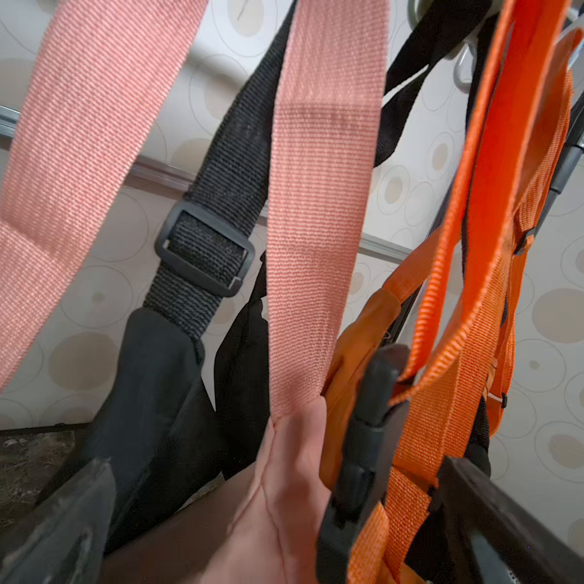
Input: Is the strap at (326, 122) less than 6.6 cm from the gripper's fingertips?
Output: No
